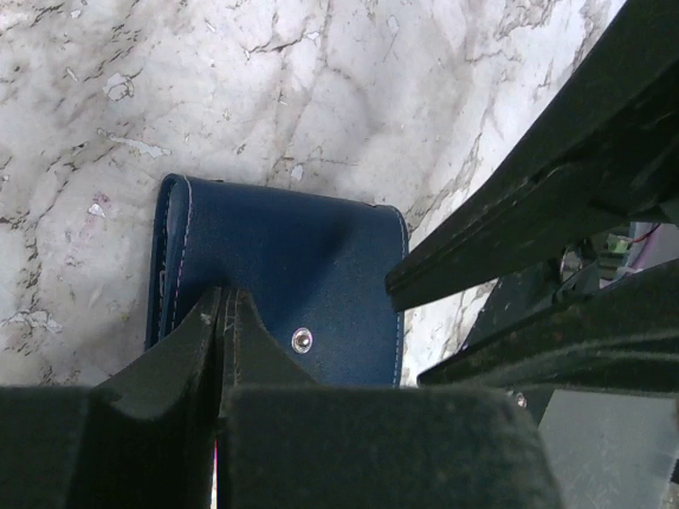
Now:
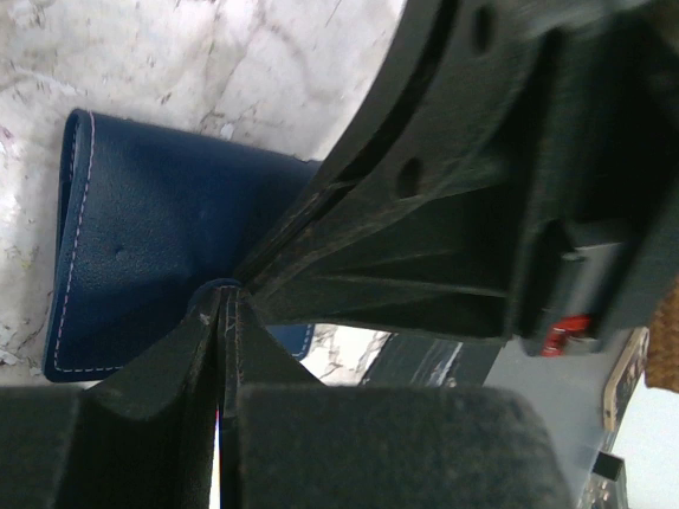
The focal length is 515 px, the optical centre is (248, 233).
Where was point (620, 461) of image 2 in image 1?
out of view
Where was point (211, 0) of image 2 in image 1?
[278, 50]
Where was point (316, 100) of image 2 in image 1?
[378, 133]
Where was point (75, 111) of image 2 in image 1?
[169, 176]
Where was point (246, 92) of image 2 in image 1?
[313, 134]
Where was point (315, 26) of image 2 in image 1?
[374, 62]
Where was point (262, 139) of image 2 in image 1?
[328, 176]
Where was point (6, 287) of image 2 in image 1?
[109, 338]
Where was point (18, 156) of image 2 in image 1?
[115, 218]
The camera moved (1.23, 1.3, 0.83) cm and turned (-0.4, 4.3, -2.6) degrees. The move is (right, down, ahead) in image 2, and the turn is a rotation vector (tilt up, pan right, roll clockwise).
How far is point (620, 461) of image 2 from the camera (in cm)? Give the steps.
Match in image 1: out of view, so can't triangulate
Estimated depth ≈ 64.0 cm
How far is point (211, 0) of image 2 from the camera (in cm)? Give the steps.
Match in image 1: (278, 50)
Lens distortion: small
Without the rotation = (278, 50) rotated by (0.4, -4.3, 2.6) degrees = (248, 47)
Parallax in y = 47 − 0 = 47 px
Pixels from centre = 47 − 233 = -186 px
Depth = (focal length × move down − pixels from centre × move ahead) / parallax = (515 × 1.3 − (-186) × 0.83) / 47 = (669.5 − (-154.38)) / 47 = 823.88 / 47 = 17.5 cm
